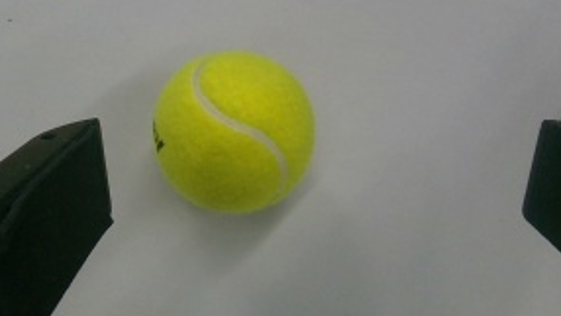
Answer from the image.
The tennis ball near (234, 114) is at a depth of 14.8 centimeters.
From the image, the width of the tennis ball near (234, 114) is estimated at 6.0 centimeters.
